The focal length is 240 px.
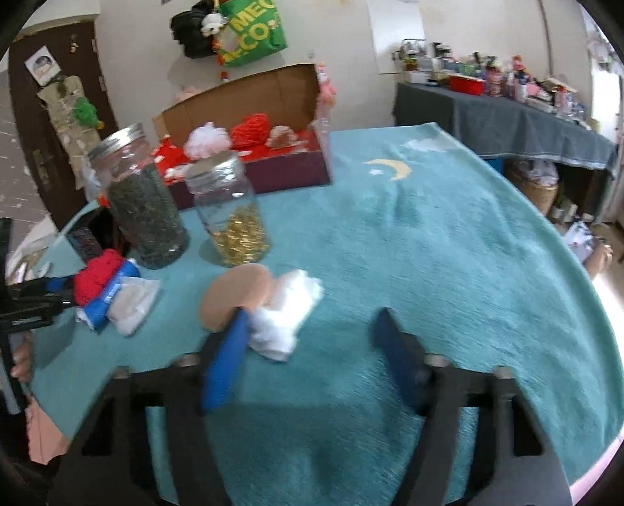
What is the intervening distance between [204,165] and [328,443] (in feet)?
0.556

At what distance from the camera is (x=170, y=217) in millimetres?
190

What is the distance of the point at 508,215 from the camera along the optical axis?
0.163 m

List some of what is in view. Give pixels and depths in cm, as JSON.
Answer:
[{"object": "white wad", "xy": [286, 312], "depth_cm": 11.8}, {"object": "tan round sponge", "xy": [235, 295], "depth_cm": 13.2}]

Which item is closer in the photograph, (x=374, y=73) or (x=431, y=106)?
(x=431, y=106)

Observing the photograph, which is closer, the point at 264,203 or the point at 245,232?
the point at 245,232

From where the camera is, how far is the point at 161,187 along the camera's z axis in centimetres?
17.7

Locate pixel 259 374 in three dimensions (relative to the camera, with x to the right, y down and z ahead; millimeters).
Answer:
(-26, 62, 111)

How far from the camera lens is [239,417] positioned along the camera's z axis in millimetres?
94

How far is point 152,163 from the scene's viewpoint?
16.4cm

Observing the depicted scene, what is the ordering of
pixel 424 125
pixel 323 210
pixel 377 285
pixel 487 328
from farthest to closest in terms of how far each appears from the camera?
pixel 424 125 → pixel 323 210 → pixel 377 285 → pixel 487 328

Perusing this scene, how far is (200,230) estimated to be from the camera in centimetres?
23.2

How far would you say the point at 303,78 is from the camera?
36.9 cm

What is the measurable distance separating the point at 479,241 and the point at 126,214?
0.279 meters

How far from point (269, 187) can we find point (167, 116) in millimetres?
394

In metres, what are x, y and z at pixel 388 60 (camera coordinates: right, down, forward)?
(0.399, -1.002, 0.929)

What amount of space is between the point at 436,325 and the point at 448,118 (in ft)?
2.372

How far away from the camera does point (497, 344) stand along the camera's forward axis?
0.303ft
